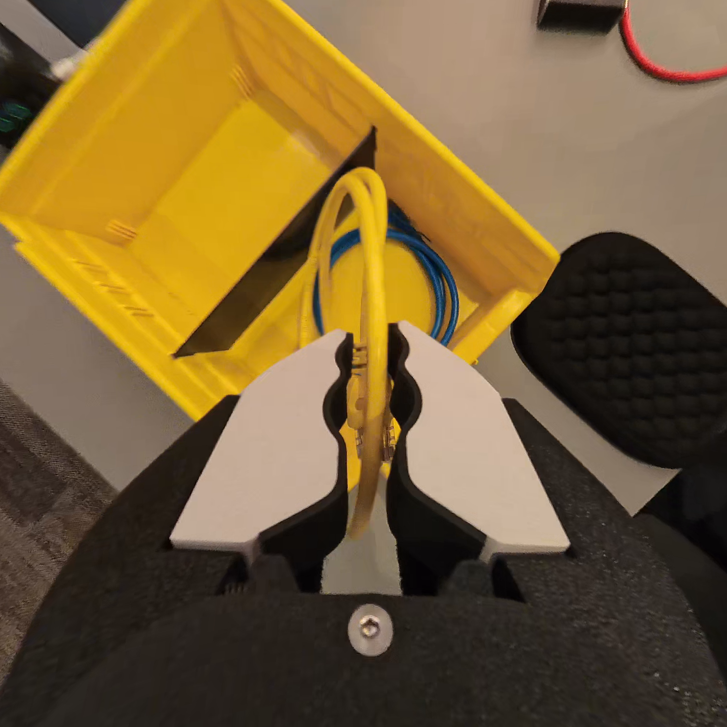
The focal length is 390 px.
> From the camera, how far is the black chair at pixel (638, 346)?
Roughly 285 millimetres
> Which is farther from the spot the photo was taken from, the point at (458, 187) or the point at (135, 418)?
The point at (135, 418)
> The black chair at pixel (638, 346) from the point at (252, 111), distance?
Roughly 361 millimetres
> How far back from the lens is the point at (543, 712)?
Roughly 43 millimetres
> What's the camera's distance to the point at (706, 369)?
Roughly 280 millimetres
> How far off is the point at (419, 106) from whoever took this picture?
Roughly 310 millimetres
